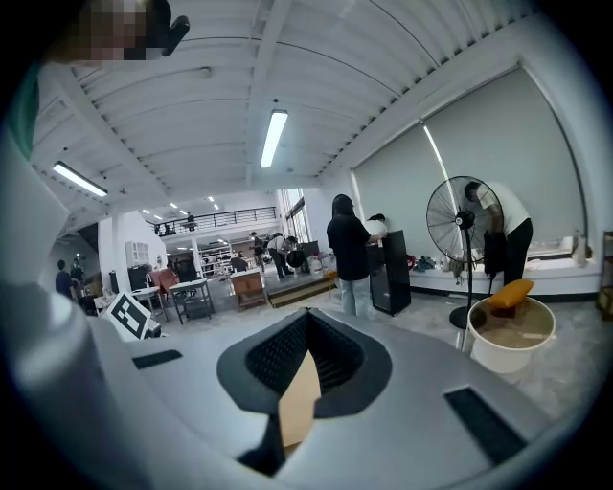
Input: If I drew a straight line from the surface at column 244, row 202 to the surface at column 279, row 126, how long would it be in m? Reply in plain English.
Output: They're about 3.43 m apart.
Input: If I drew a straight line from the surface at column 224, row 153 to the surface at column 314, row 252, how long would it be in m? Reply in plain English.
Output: They're about 3.15 m apart.
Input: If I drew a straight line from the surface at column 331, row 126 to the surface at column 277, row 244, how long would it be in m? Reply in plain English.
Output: They're about 2.98 m apart.
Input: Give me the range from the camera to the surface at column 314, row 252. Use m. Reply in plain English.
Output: It's 4.06 m away.
